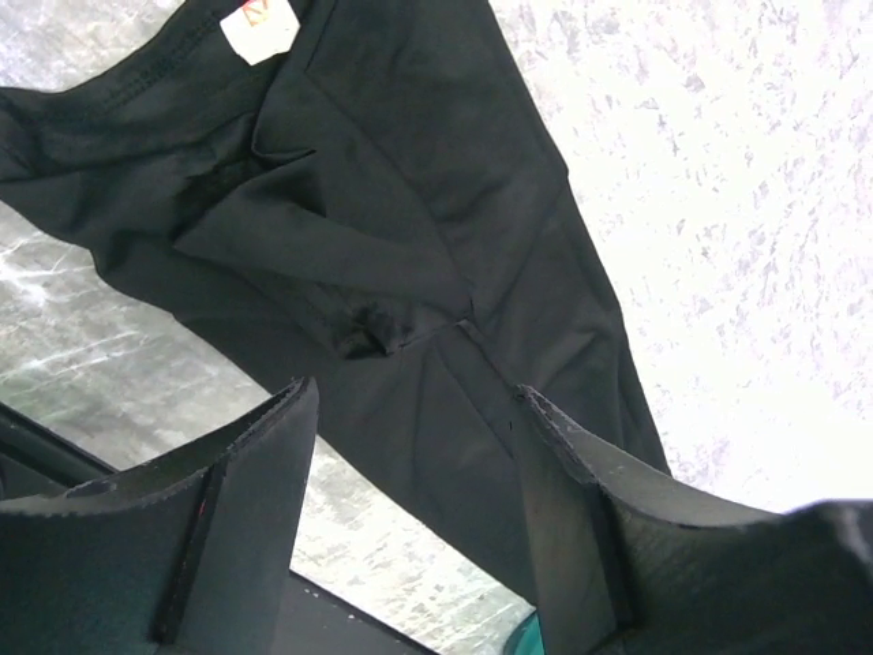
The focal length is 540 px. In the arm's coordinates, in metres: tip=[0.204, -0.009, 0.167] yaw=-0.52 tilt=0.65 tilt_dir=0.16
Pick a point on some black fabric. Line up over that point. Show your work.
Black fabric: pixel (347, 208)
Going straight down, the gripper lands at: (275, 244)
Error right in the image ≈ 0.039 m
Error up in the image ≈ 0.012 m
Image right, in the arm's axes = (cos(yaw), sin(yaw)) = (cos(-0.52), sin(-0.52)) = (0.868, -0.497)
Image up, in the arm's axes = (-sin(yaw), cos(yaw)) = (0.497, 0.868)
Move = error right × image right + error up × image up = 0.039 × (0.868, -0.497) + 0.012 × (0.497, 0.868) = (0.040, -0.009) m
New position = tip + move = (0.204, -0.009) + (0.040, -0.009) = (0.244, -0.018) m
Length of the move = √(0.040² + (-0.009)²) = 0.041 m
Lined up before moving (within 0.02 m)? 0.041 ≥ 0.02, so no
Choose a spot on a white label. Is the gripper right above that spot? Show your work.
White label: pixel (262, 27)
Going straight down, the gripper lands at: (275, 244)
Error right in the image ≈ 0.010 m, after correcting for the viewing angle (in raw pixels, the point is left of the landing spot)
Error up in the image ≈ 0.093 m
Image right, in the arm's axes = (cos(yaw), sin(yaw)) = (cos(-0.52), sin(-0.52)) = (0.868, -0.497)
Image up, in the arm's axes = (-sin(yaw), cos(yaw)) = (0.497, 0.868)
Move = error right × image right + error up × image up = 0.010 × (0.868, -0.497) + 0.093 × (0.497, 0.868) = (0.055, 0.076) m
New position = tip + move = (0.204, -0.009) + (0.055, 0.076) = (0.259, 0.067) m
Length of the move = √(0.055² + 0.076²) = 0.094 m
Lined up (within 0.02 m)? 0.094 ≥ 0.02, so no
